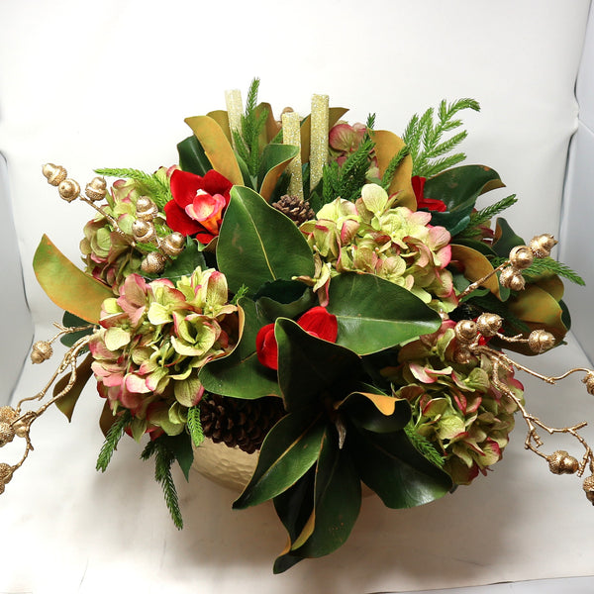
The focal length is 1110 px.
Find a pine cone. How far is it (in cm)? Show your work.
Location: (240, 420)
Edge pixels: (200, 421), (283, 414)
Span in pixels = √((283 - 200)² + (421 - 414)²) = 83 px
Actual span ≈ 8.5 cm
Depth = focal length × actual span / span in pixels = 1110 × 8.5 / 83 = 113.7 cm
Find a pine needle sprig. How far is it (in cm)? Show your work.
Location: (433, 138)
Edge pixels: (414, 174), (459, 99)
Span in pixels = √((459 - 414)² + (174 - 99)²) = 87 px
Actual span ≈ 10.0 cm
Depth = focal length × actual span / span in pixels = 1110 × 10.0 / 87 = 127.6 cm
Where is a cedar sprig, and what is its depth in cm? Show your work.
Location: (250, 130)
Edge pixels: (249, 174), (254, 78)
Span in pixels = √((254 - 249)² + (174 - 78)²) = 96 px
Actual span ≈ 11.0 cm
Depth = focal length × actual span / span in pixels = 1110 × 11.0 / 96 = 127.2 cm
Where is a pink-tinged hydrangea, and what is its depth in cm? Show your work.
Location: (160, 346)
Edge pixels: (115, 411), (206, 270)
Span in pixels = √((206 - 115)² + (411 - 270)²) = 168 px
Actual span ≈ 16.3 cm
Depth = focal length × actual span / span in pixels = 1110 × 16.3 / 168 = 107.7 cm
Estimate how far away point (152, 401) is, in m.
1.110
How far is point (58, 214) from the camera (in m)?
1.574
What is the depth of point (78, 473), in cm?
136.6
